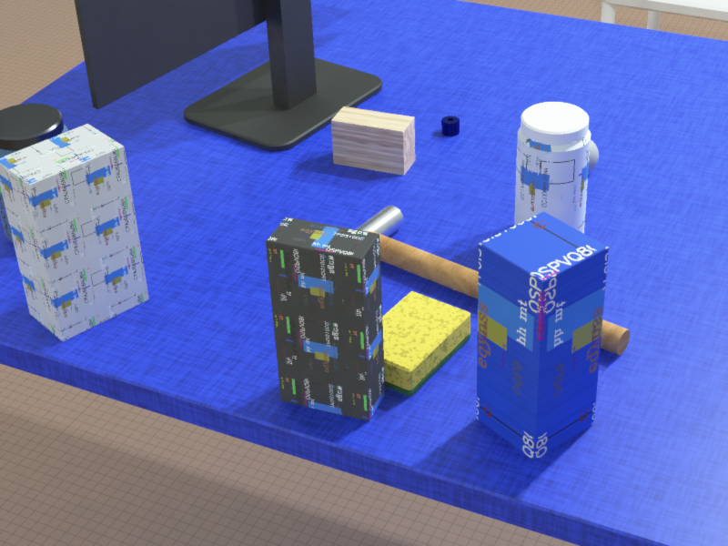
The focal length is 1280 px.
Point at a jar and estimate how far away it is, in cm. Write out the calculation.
Pixel: (552, 163)
Opposite edges: (517, 164), (588, 168)
Apparent span = sqrt((588 - 517)^2 + (168 - 164)^2) = 71 px
Real span: about 7.0 cm
Distance = focal length * real span / apparent span = 1280 * 7.0 / 71 = 126.2 cm
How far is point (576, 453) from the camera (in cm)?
107.0
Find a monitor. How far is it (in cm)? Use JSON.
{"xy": [246, 102], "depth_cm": 160.3}
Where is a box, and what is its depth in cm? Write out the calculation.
Pixel: (74, 229)
Opposite edges: (55, 137), (98, 323)
Apparent span = sqrt((98 - 55)^2 + (323 - 137)^2) = 191 px
Real span: about 18.4 cm
Distance = focal length * real span / apparent span = 1280 * 18.4 / 191 = 123.3 cm
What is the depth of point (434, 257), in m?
1.274
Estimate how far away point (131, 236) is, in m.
1.227
